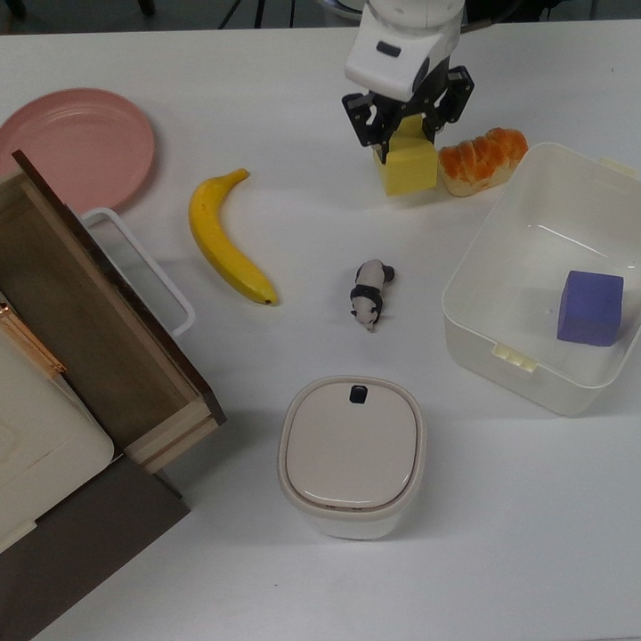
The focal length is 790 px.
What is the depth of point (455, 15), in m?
0.703
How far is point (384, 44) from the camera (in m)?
0.702
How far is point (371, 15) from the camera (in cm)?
70.7
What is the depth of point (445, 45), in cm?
72.3
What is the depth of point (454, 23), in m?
0.711
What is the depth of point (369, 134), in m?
0.848
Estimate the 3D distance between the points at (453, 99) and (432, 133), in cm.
4.8
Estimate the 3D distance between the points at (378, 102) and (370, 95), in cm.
1.2
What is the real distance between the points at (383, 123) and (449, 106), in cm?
8.3
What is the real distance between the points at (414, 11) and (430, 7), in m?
0.014
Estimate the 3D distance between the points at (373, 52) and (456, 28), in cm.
8.2
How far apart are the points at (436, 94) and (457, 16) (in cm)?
13.3
